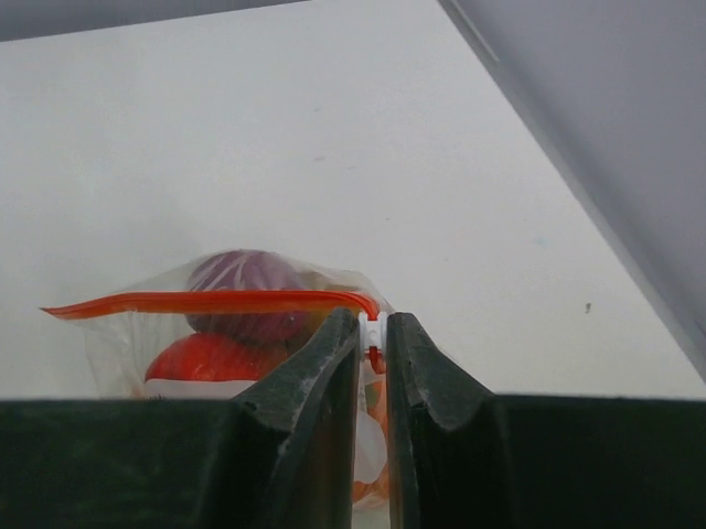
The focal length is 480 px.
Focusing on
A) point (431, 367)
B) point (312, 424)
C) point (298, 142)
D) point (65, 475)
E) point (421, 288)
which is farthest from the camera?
point (298, 142)

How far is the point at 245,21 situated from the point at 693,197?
22.16 inches

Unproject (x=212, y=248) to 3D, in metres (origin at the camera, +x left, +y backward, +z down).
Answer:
(0.134, -0.465, -0.016)

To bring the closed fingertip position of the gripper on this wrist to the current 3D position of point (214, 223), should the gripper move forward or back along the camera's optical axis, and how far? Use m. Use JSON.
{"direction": "forward", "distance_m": 0.330}

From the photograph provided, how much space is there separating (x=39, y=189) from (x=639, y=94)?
611 mm

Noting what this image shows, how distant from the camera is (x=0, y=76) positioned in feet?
1.761

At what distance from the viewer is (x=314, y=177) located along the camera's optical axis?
516mm

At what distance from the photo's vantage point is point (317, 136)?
1.783 ft

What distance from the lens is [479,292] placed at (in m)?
0.472

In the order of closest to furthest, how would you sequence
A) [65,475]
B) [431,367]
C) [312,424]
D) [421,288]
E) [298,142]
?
[65,475] → [312,424] → [431,367] → [421,288] → [298,142]

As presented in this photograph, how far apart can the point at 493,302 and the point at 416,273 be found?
82 millimetres

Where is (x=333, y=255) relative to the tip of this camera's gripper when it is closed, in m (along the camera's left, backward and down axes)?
(0.025, -0.326, -0.027)

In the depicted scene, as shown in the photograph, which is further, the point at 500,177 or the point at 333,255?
the point at 500,177

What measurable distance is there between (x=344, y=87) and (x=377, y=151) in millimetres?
105

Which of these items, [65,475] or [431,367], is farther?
[431,367]

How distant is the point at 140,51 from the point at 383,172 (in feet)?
1.073

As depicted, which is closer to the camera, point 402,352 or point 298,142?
point 402,352

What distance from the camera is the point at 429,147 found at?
55.2 centimetres

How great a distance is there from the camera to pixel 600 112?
0.527 m

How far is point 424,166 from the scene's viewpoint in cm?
53.9

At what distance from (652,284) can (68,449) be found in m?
0.580

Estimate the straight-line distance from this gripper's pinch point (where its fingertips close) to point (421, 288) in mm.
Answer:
324

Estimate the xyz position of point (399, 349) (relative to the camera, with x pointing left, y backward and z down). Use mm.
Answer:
(-11, -107, 19)

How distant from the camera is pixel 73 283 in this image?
1.433 ft

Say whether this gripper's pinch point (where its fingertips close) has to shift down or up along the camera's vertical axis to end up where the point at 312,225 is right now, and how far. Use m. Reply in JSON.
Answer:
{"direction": "up", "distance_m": 0.058}

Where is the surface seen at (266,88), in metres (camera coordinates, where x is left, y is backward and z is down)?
(0.102, -0.568, -0.209)

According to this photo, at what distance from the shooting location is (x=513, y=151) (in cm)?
56.3
